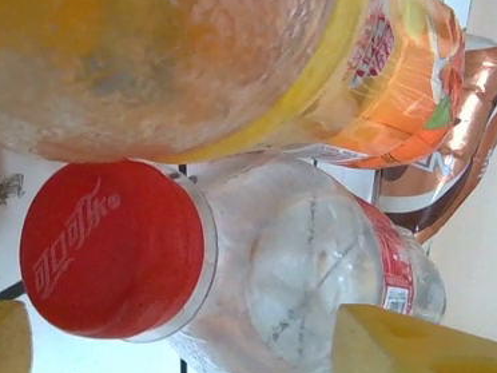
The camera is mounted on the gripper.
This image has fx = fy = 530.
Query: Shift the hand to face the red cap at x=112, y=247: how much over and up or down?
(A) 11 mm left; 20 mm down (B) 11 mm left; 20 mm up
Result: (B)
